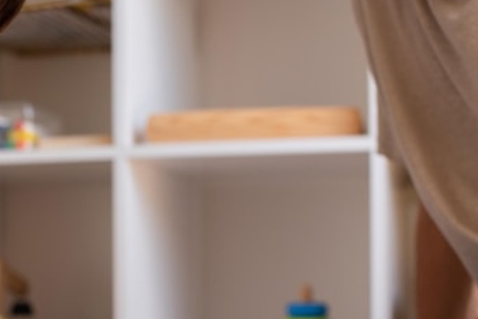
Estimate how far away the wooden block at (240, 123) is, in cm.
175.3
